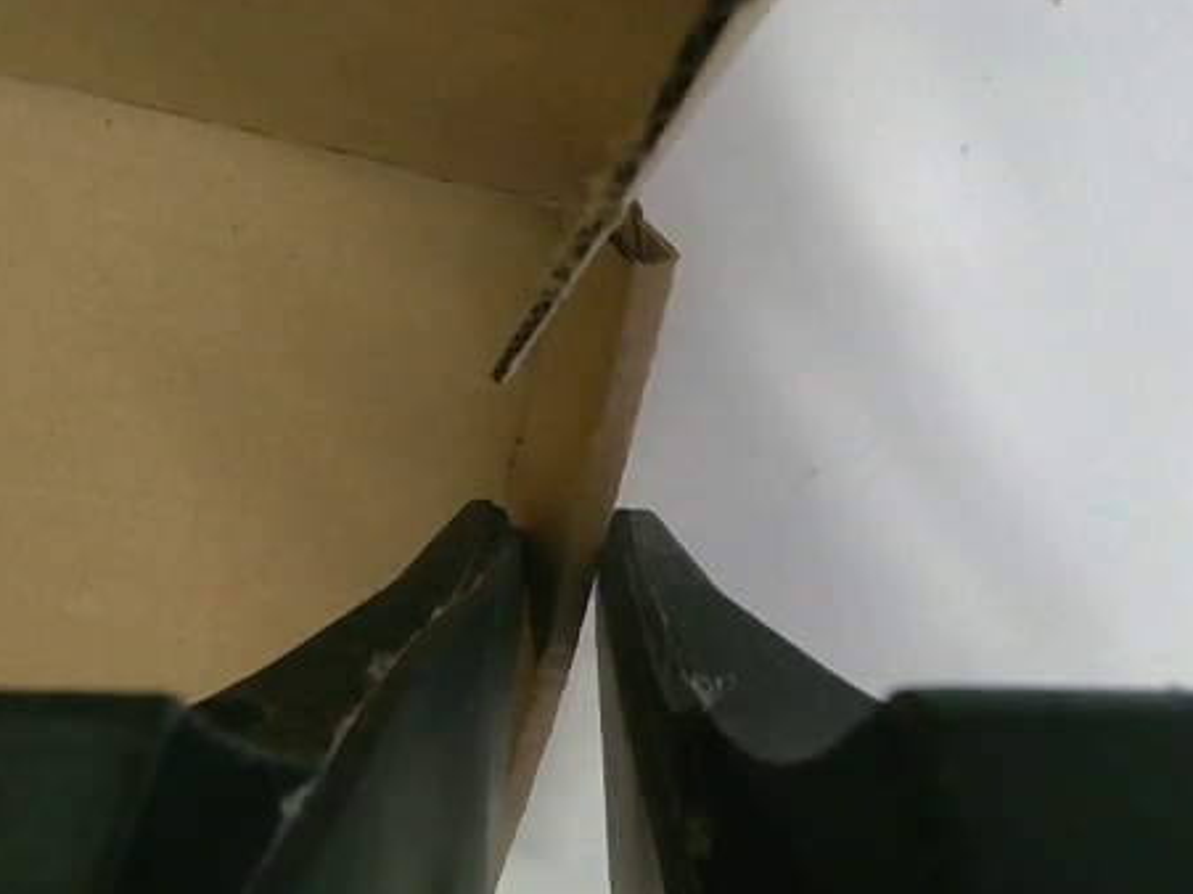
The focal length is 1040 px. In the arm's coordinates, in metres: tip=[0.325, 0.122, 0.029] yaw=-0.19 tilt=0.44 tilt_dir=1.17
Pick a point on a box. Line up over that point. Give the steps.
Box: pixel (183, 101)
Going straight down, the gripper lands at: (555, 515)
Offset right in the image ≈ -0.047 m
Offset up in the image ≈ 0.056 m
Image right, in the arm's axes = (cos(yaw), sin(yaw)) = (cos(-0.19), sin(-0.19)) = (0.982, -0.189)
Image up, in the arm's axes = (-sin(yaw), cos(yaw)) = (0.189, 0.982)
Move = offset right × image right + offset up × image up = -0.047 × (0.982, -0.189) + 0.056 × (0.189, 0.982) = (-0.036, 0.064) m
New position = tip + move = (0.325, 0.122) + (-0.036, 0.064) = (0.289, 0.186) m
Distance to move = √((-0.036)² + 0.064²) = 0.073 m
Lined up to begin with (within 0.02 m)? 0.073 ≥ 0.02, so no
